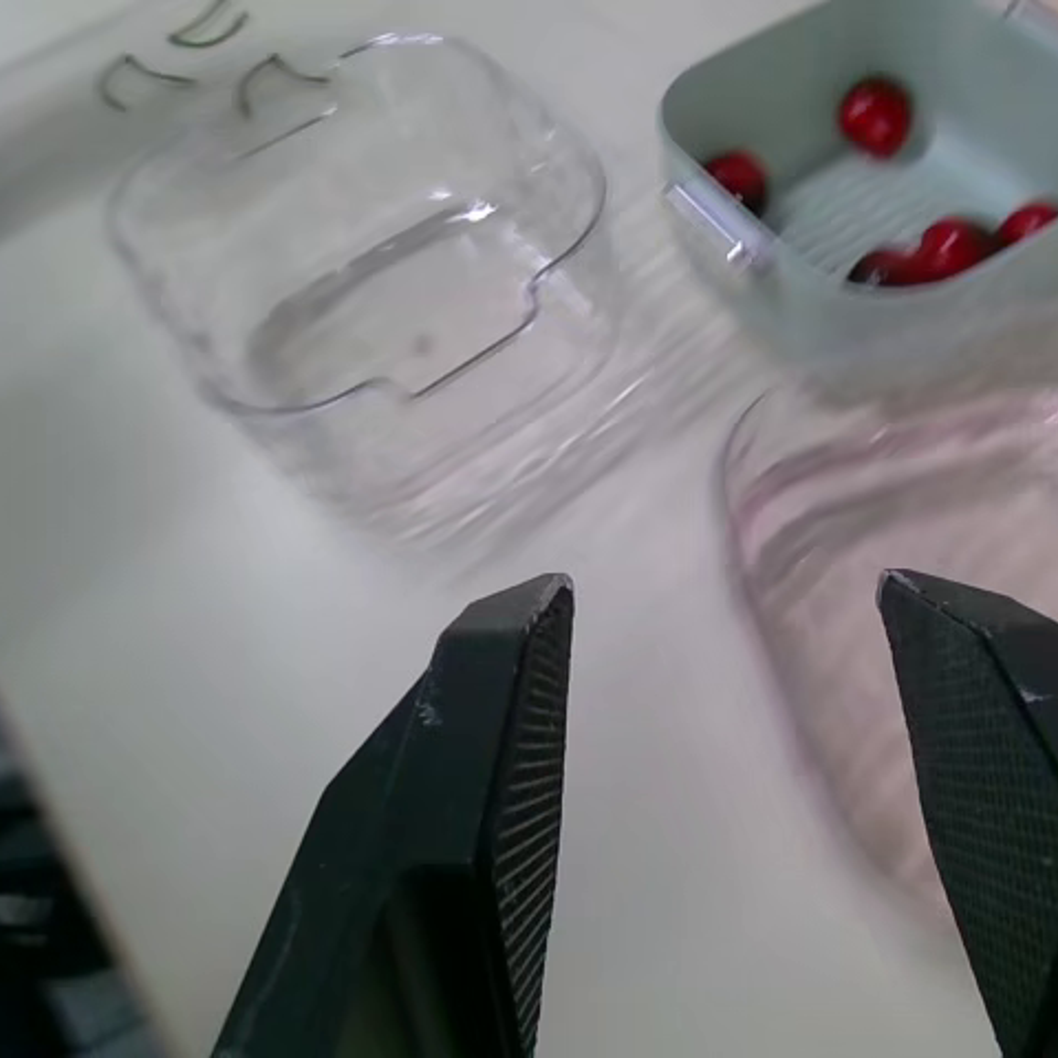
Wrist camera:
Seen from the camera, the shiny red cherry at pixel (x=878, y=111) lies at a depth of 15 in.
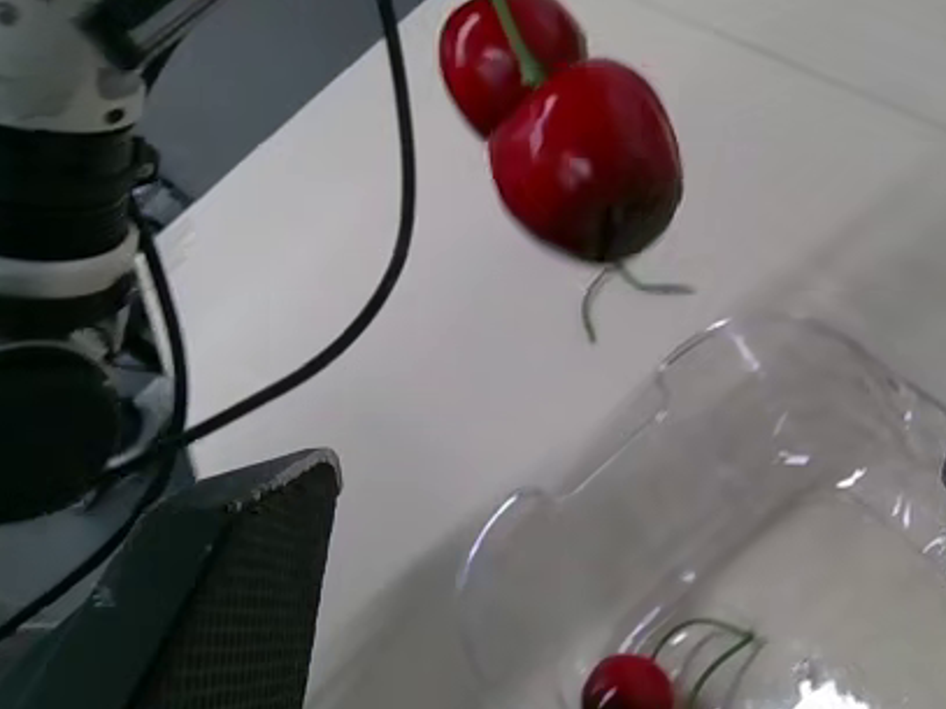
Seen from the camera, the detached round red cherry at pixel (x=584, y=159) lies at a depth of 5 in.
